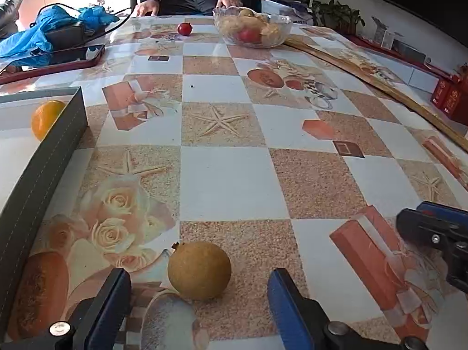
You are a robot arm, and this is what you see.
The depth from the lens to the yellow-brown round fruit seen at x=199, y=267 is 11.0 centimeters.
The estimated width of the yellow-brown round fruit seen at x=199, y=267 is 2.7 centimeters.
